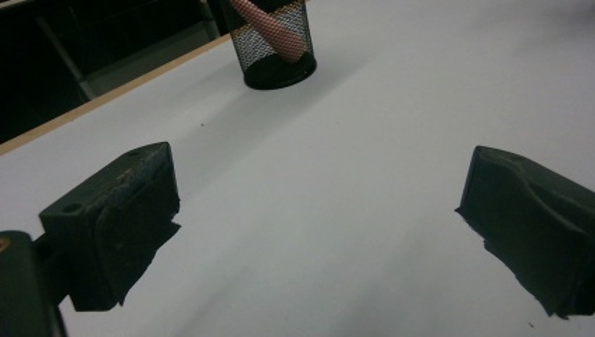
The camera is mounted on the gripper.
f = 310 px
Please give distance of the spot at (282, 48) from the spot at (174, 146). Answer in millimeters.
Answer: approx 138 millimeters
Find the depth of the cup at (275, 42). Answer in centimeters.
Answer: 29.1 centimeters.
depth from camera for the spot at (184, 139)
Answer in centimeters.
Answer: Maybe 27.6 centimeters.
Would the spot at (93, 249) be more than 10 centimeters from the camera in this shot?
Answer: no
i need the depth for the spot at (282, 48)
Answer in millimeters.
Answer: It's 296 millimeters away.
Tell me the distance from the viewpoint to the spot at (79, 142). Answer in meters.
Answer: It's about 0.313 meters away.
